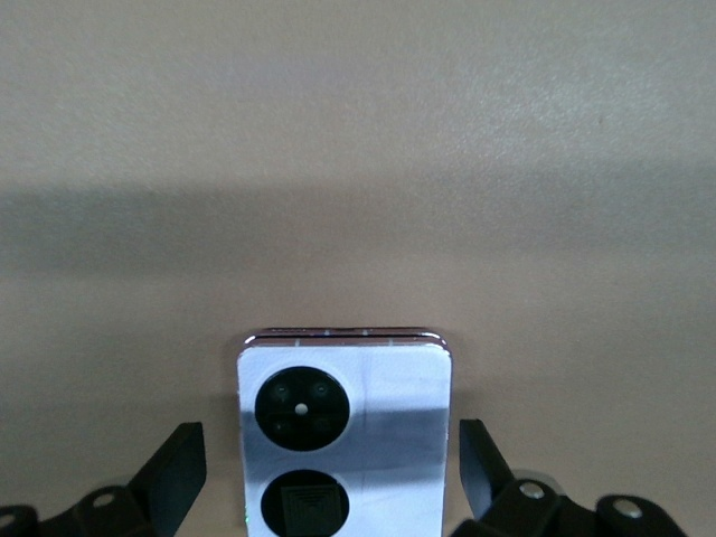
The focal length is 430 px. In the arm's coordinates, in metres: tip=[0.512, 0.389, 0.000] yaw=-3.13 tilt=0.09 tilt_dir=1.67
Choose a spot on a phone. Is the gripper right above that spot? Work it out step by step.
Phone: at (345, 437)
Where the gripper would land: (332, 427)
Error right in the image ~ 0.005 m
Error up in the image ~ 0.005 m (measured in the arm's xy plane; from this camera angle, the point appears below the landing spot)
Image right, in the arm's axes = (cos(yaw), sin(yaw)) = (cos(-3.13), sin(-3.13)) = (-1.000, -0.012)
Image up, in the arm's axes = (-sin(yaw), cos(yaw)) = (0.012, -1.000)
Move = error right * image right + error up * image up = 0.005 * (-1.000, -0.012) + 0.005 * (0.012, -1.000) = (-0.005, -0.005) m
Goal = tip + move = (0.512, 0.389) + (-0.005, -0.005) = (0.507, 0.384) m
Distance to move = sqrt((-0.005)**2 + (-0.005)**2) = 0.007 m
Lined up (within 0.02 m)? 0.007 < 0.02, so yes
